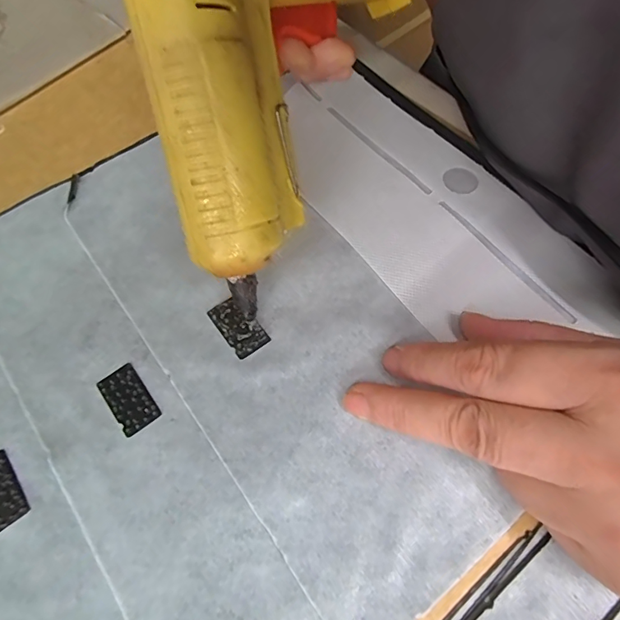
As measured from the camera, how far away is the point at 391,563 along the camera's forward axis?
0.505ft

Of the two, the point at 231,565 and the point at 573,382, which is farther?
the point at 231,565

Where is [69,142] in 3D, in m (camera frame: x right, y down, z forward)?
(-0.137, -0.096, 0.250)

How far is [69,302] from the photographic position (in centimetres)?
20.4

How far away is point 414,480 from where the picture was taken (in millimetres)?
167

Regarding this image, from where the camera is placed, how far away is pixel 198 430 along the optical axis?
0.585ft

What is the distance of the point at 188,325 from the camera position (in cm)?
19.7

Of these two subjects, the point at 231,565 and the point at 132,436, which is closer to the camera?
the point at 231,565

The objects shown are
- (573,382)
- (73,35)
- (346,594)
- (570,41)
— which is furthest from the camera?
(73,35)

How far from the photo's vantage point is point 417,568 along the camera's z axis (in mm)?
153

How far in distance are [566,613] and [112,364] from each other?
194 millimetres

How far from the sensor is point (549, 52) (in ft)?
0.589

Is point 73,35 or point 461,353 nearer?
point 461,353

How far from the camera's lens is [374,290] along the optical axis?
0.662 feet

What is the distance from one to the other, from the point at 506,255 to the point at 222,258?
13.6cm

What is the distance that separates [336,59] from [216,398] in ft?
0.537

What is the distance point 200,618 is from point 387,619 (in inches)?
2.48

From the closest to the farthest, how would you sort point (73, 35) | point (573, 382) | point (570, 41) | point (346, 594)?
point (573, 382) → point (346, 594) → point (570, 41) → point (73, 35)

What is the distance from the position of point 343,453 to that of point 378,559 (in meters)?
0.038

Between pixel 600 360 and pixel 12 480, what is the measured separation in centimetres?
21.1

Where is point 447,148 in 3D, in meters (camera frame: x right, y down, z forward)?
(0.075, -0.089, 0.241)

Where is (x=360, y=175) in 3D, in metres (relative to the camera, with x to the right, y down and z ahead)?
(0.027, -0.071, 0.232)

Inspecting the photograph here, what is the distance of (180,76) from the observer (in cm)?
14.6
